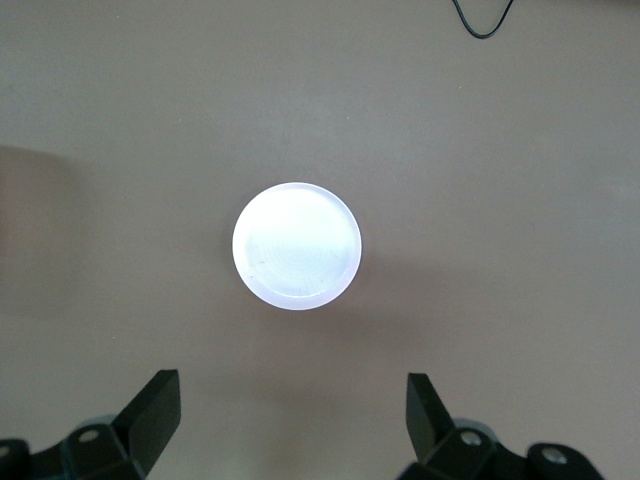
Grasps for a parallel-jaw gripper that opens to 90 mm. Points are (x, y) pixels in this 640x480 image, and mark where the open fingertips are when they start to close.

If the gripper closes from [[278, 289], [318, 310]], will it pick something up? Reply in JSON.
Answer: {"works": false, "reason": "slips"}

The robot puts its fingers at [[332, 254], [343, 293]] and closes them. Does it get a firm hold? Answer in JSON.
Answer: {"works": false, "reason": "slips"}

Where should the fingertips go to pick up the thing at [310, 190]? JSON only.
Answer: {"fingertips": [[321, 262], [355, 285]]}

